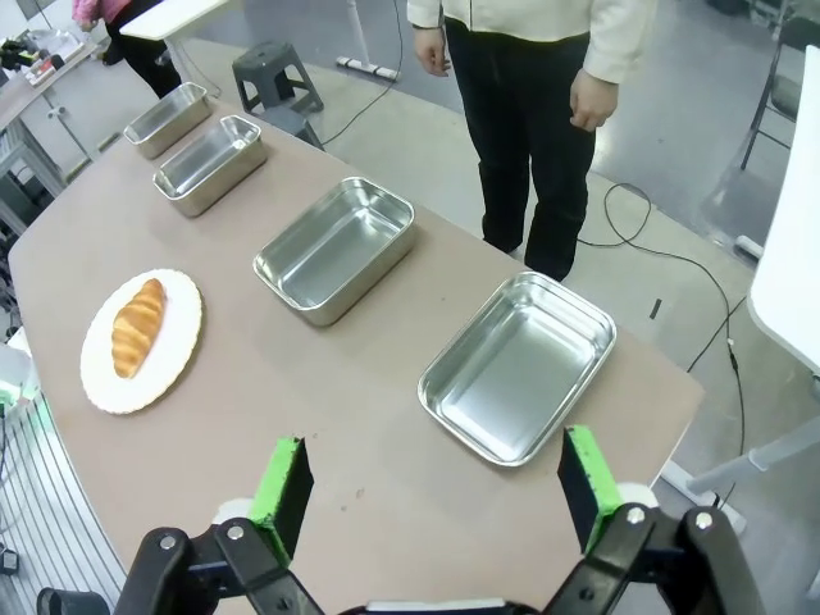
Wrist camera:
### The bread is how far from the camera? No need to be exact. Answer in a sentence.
The depth of the bread is 54cm.

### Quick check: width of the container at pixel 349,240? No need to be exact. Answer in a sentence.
The container at pixel 349,240 measures 19cm across.

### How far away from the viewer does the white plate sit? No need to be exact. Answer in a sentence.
The white plate sits 53cm from the camera.

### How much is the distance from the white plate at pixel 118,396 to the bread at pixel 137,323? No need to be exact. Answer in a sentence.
The actual distance between the white plate at pixel 118,396 and the bread at pixel 137,323 is close to 10cm.

